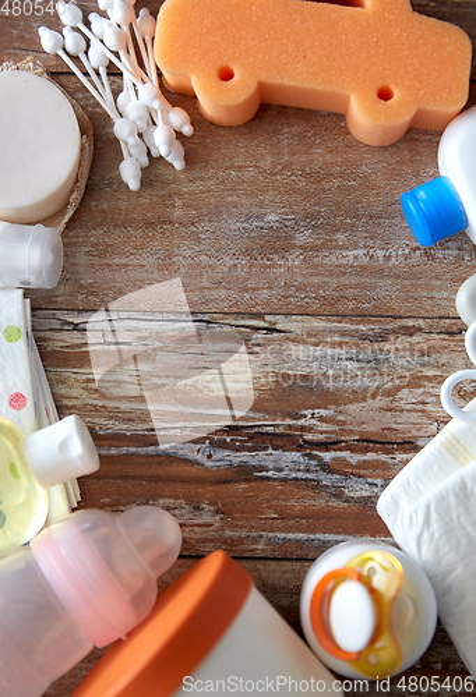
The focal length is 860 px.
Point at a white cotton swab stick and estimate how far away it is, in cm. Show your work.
Location: (57, 49)
Edge pixels: (39, 28), (115, 117)
Size in the image = sqrt((115 - 39)**2 + (117 - 28)**2) = 117 px
Actual size ~ 5.8 cm
Depth = focal length * actual size / size in the image = 860 * 5.8 / 117 = 42.6 cm
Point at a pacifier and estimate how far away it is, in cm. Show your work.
Location: (360, 614)
Edge pixels: (360, 554), (362, 675)
Size in the image = sqrt((362 - 360)**2 + (675 - 554)**2) = 121 px
Actual size ~ 5.1 cm
Depth = focal length * actual size / size in the image = 860 * 5.1 / 121 = 36.2 cm
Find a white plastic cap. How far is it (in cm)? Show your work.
Location: (60, 452)
Edge pixels: (28, 464), (91, 439)
Size in the image = sqrt((91 - 28)**2 + (464 - 439)**2) = 68 px
Actual size ~ 2.9 cm
Depth = focal length * actual size / size in the image = 860 * 2.9 / 68 = 36.7 cm
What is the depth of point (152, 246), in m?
0.439
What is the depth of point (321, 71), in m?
0.424
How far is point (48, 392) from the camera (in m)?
0.429
